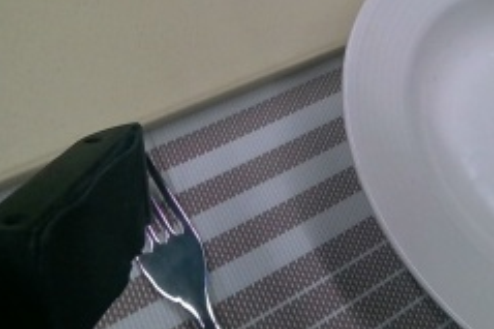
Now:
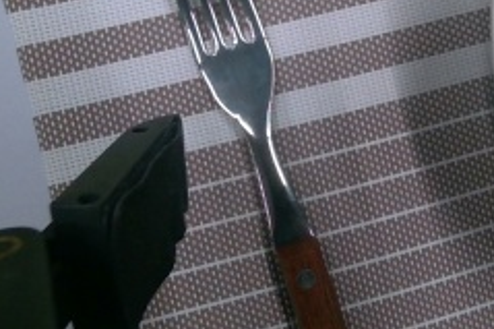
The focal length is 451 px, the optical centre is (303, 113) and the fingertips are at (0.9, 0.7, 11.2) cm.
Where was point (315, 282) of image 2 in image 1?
out of view
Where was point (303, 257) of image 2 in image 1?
out of view
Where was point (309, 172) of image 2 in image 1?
out of view
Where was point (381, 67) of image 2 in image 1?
[292, 226]
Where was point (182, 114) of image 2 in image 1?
[129, 313]
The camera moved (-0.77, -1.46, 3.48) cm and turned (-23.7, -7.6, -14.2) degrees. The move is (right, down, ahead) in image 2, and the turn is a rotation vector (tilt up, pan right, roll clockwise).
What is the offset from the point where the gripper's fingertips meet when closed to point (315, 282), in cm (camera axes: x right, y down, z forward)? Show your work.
In image 1: out of view, so can't triangulate
Estimated depth ≈ 13.9 cm
Right of the camera = (x - centre x) × depth / focal length = (315 - 303) × 13.9 / 451 = 0.4 cm
Down from the camera = (y - centre y) × depth / focal length = (282 - 113) × 13.9 / 451 = 5.2 cm
Offset = (right, down, depth) - fingertips = (0.4, 5.2, 13.9) - (0.9, 0.7, 11.2) = (-0.5, 4.5, 2.7) cm
Is that point where the fingertips would close? no
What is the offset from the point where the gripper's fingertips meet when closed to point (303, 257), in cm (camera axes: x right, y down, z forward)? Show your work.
In image 1: out of view, so can't triangulate
Estimated depth ≈ 14.0 cm
Right of the camera = (x - centre x) × depth / focal length = (303 - 303) × 14.0 / 451 = 0.0 cm
Down from the camera = (y - centre y) × depth / focal length = (257 - 113) × 14.0 / 451 = 4.5 cm
Offset = (right, down, depth) - fingertips = (0.0, 4.5, 14.0) - (0.9, 0.7, 11.2) = (-0.9, 3.8, 2.8) cm
Is that point where the fingertips would close? no
